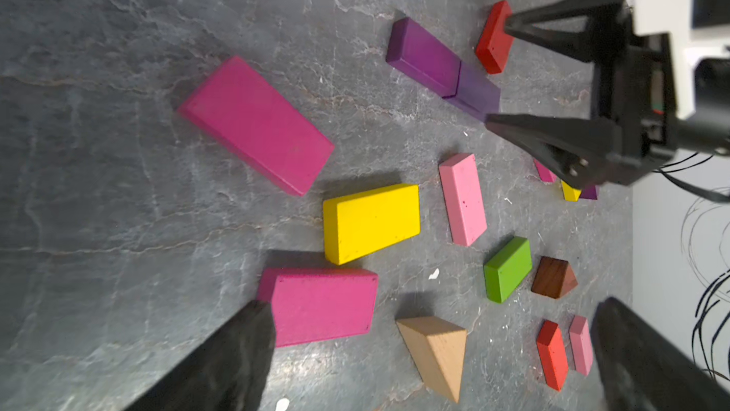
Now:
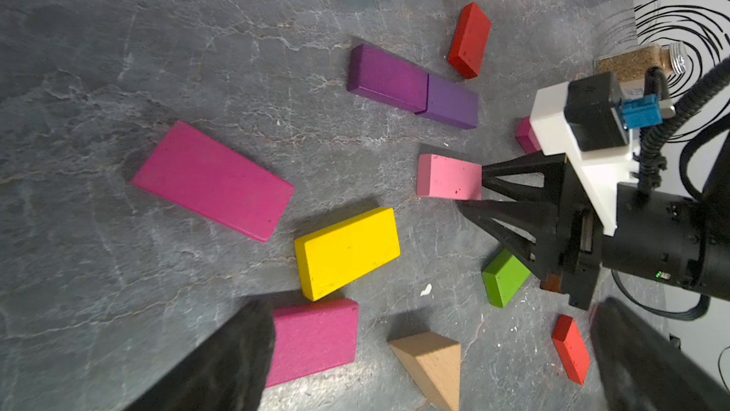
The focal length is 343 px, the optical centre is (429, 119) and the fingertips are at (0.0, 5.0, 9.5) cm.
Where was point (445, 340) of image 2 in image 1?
[451, 325]
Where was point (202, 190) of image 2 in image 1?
[249, 130]
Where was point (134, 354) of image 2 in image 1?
[160, 290]
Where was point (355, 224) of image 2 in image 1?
[382, 194]
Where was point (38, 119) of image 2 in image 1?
[95, 26]
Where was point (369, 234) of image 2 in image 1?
[393, 206]
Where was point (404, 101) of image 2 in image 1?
[437, 82]
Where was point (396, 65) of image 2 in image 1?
[434, 45]
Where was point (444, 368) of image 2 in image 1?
[451, 352]
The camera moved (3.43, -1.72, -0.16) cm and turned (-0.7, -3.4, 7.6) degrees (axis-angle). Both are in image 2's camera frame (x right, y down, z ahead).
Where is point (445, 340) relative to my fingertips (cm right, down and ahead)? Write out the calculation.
Same point in image 1: (451, 325)
Lens distortion: small
With the camera's turn undone = (451, 325) rotated by (0.7, 3.4, -7.6) degrees = (498, 315)
Disparity in x = 498 - 445 = 53 px
Pixels from centre = 498 - 429 = 69 px
Depth = (focal length * move right - pixels from centre * move ahead) / disparity = (343 * 3.43 - 69 * (-0.16)) / 53 = (1176.49 - (-11.04)) / 53 = 1187.53 / 53 = 22.4 cm
Right of the camera ~ 1.0 cm
Down from the camera ~ 13.5 cm
From the fingertips = (right, down, depth) - fingertips = (1.0, 13.5, 22.4) - (0.0, 5.0, 9.5) = (1.0, 8.5, 12.9) cm
Between the fingers? no
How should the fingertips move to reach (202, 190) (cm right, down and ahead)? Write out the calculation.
Same point in image 1: (249, 130)
Lens distortion: small
With the camera's turn undone = (249, 130) rotated by (0.7, 3.4, -7.6) degrees = (277, 147)
Disparity in x = 277 - 202 = 75 px
Pixels from centre = 277 - 429 = -152 px
Depth = (focal length * move right - pixels from centre * move ahead) / disparity = (343 * 3.43 - (-152) * (-0.16)) / 75 = (1176.49 - 24.32) / 75 = 1152.17 / 75 = 15.4 cm
Right of the camera ~ -10.2 cm
Down from the camera ~ 3.0 cm
From the fingertips = (right, down, depth) - fingertips = (-10.2, 3.0, 15.4) - (0.0, 5.0, 9.5) = (-10.2, -2.0, 5.9) cm
Between the fingers? no
